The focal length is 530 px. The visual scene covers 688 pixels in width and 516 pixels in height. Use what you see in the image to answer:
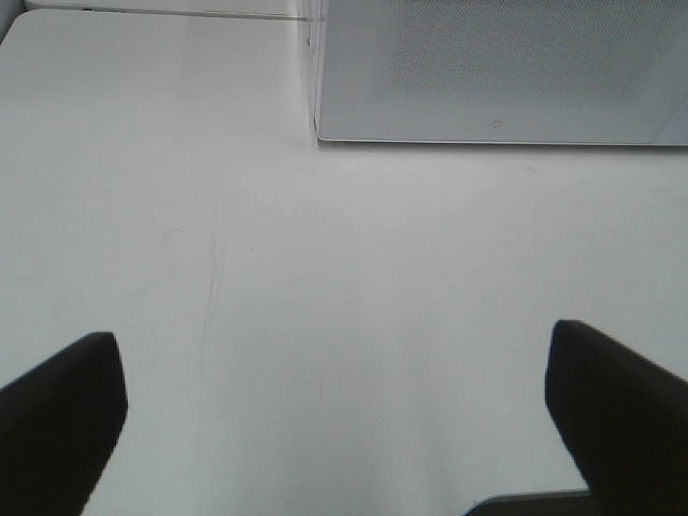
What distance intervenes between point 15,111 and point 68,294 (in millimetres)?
244

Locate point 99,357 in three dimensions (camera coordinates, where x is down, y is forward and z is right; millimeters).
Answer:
(25, 109, -49)

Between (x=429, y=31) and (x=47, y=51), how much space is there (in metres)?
0.44

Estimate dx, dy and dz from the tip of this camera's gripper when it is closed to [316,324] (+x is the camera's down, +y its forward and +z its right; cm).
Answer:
(3.8, 29.0, -2.0)

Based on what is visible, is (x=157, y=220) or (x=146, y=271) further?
(x=157, y=220)

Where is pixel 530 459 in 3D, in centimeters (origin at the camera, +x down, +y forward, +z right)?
(15.1, 35.9, 12.6)

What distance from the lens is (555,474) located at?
35.4cm

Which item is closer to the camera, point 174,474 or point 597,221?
point 174,474

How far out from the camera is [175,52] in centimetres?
62.9

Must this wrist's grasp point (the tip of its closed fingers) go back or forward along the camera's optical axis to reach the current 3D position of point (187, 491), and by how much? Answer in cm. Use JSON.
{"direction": "forward", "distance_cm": 20.7}

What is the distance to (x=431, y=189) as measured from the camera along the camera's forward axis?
516mm

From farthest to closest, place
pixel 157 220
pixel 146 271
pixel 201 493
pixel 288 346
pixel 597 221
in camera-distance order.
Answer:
pixel 597 221 > pixel 157 220 > pixel 146 271 > pixel 288 346 > pixel 201 493

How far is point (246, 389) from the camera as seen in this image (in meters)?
0.37

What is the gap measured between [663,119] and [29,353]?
1.961 feet

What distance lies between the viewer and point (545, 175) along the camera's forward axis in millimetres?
541

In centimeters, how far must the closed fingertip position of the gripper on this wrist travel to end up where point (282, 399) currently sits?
26.6

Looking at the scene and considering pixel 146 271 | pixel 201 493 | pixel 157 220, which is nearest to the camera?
pixel 201 493

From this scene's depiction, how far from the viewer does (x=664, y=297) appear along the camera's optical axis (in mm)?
455

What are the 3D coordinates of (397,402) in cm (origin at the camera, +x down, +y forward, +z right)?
(11.9, 37.6, 3.9)

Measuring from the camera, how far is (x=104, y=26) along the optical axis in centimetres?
65.0

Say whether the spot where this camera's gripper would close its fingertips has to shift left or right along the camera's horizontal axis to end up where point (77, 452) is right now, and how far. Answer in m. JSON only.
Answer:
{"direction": "left", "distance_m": 0.050}

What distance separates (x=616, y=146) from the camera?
58.1cm

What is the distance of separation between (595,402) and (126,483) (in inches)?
12.32

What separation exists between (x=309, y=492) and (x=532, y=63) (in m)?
0.39

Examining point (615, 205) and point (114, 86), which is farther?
point (114, 86)

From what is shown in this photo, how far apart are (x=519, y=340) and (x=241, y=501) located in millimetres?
234

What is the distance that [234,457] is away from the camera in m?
0.34
